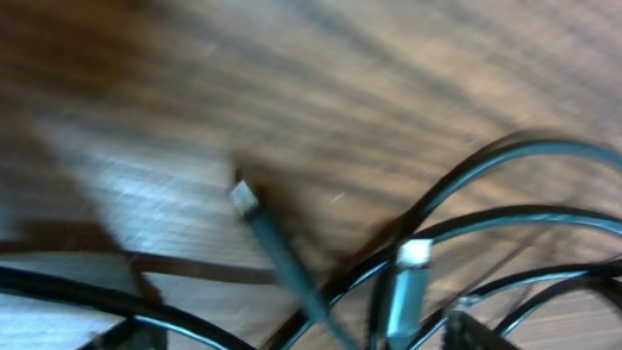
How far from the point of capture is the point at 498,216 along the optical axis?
0.419ft

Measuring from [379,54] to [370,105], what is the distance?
11mm

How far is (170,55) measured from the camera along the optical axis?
6.4 centimetres

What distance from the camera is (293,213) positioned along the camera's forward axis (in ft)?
0.305

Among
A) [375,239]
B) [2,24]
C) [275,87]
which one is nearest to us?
[2,24]

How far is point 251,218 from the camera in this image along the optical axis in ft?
0.292

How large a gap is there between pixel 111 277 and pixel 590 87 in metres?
0.135

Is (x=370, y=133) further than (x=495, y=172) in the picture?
No

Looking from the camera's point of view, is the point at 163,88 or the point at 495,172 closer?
the point at 163,88

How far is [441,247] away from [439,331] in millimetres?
53

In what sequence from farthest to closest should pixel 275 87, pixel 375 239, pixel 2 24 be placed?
pixel 375 239
pixel 275 87
pixel 2 24

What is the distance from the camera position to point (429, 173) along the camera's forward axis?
104 millimetres

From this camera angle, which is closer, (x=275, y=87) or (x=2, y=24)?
(x=2, y=24)

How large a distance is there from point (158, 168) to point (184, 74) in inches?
0.75

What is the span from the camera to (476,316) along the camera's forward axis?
16.3 cm

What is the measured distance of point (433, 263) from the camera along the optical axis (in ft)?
0.421

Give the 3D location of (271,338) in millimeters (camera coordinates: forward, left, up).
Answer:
(117, 12, -50)

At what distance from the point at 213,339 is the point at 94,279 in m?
0.033

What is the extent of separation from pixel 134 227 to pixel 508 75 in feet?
0.306

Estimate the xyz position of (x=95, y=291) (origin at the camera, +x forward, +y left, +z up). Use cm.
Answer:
(8.2, 4.6, -2.5)

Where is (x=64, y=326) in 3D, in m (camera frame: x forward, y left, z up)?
(0.085, 0.056, -0.034)

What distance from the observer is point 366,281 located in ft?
0.390

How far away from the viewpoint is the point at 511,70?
3.76 inches
